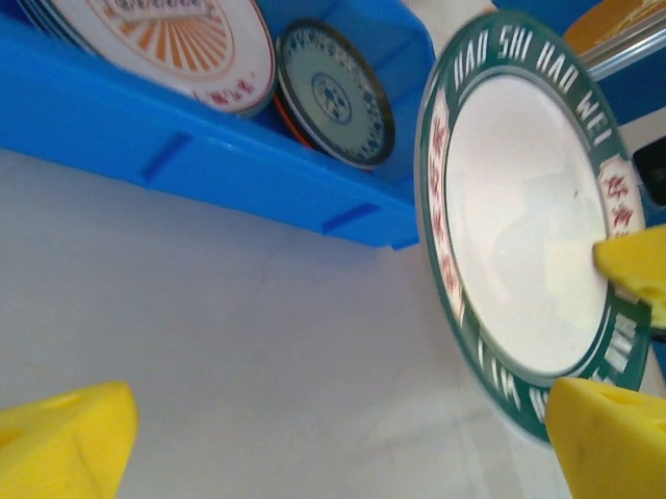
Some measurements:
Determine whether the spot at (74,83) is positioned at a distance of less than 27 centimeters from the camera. Yes.
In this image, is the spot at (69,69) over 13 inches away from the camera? No.
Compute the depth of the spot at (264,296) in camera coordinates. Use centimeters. Looking through the camera, the spot at (264,296) is about 30 centimeters away.
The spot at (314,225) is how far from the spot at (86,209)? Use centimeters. The estimated distance from the spot at (314,225) to the spot at (86,209) is 17 centimeters.
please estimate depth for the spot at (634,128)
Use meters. The estimated depth of the spot at (634,128) from the camera is 0.68 meters.
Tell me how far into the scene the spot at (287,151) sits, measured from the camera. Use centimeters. The spot at (287,151) is at a depth of 22 centimeters.
